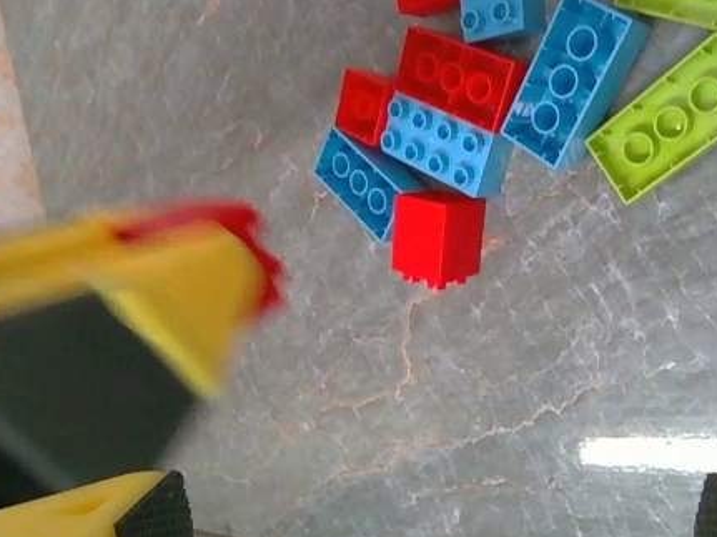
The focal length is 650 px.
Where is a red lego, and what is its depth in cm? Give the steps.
Position in the image: (441, 238)
Edges: (393, 234), (481, 244)
Apparent span = √((481 − 393)² + (244 − 234)²) = 89 px
Real span ≈ 4.3 cm
Distance from the camera = focal length × real span ÷ apparent span = 650 × 4.3 ÷ 89 = 31.4 cm
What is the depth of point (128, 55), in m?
0.525
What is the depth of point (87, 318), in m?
0.129
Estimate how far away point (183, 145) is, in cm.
49.0
